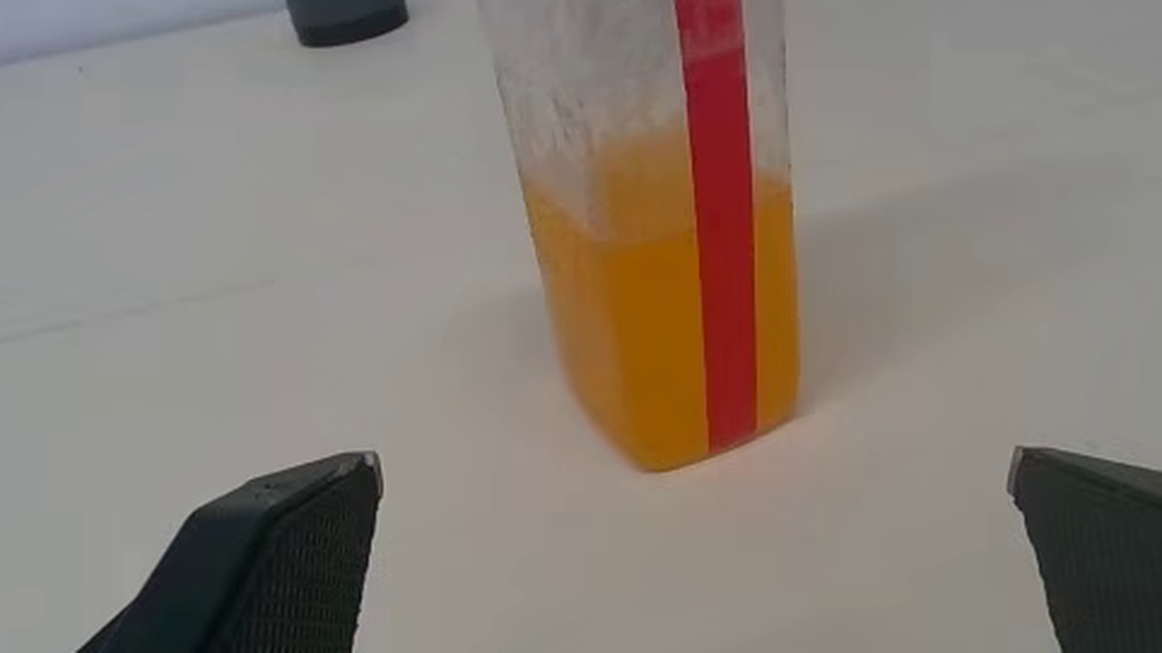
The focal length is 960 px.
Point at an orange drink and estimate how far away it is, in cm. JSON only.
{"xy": [659, 336], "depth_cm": 19.3}
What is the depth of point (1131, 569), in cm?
8.1
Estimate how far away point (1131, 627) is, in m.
0.08
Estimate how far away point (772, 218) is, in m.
0.19
